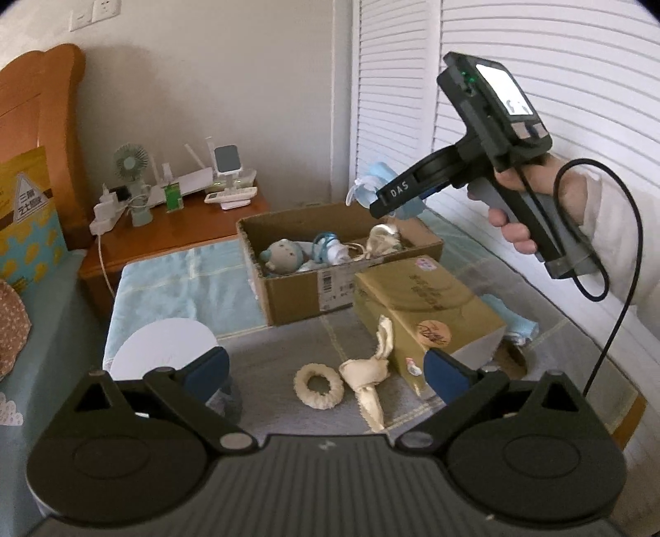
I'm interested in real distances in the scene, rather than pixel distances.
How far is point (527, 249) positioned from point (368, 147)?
77.4cm

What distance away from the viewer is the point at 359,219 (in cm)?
44.6

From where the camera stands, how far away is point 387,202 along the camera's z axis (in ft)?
0.819

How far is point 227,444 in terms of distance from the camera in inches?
2.28

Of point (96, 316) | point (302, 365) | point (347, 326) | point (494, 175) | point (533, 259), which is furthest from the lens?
point (96, 316)

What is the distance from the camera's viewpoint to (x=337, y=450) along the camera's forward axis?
0.055m

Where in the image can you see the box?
(297, 298)

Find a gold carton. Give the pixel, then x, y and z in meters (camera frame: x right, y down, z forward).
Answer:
(425, 310), at (0.087, 0.029, 0.260)

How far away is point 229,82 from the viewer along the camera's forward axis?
30.09 inches

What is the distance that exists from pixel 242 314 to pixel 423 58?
631mm

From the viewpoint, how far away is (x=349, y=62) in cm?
82.0

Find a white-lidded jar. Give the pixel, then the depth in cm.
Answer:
(163, 351), 21.1 cm

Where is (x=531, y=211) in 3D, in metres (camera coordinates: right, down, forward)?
(0.152, -0.048, 0.187)

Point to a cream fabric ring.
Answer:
(319, 386)

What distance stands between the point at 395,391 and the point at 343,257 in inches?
6.78

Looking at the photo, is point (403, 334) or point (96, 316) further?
point (96, 316)

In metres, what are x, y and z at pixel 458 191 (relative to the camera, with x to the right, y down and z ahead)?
(0.247, -0.159, 0.520)

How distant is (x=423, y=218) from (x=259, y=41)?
2.424 feet

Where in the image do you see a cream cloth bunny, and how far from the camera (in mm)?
(371,372), 255 mm

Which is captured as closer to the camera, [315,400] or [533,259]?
[315,400]

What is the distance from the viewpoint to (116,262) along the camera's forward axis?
1.779 feet

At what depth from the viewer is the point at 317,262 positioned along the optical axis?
1.212 feet
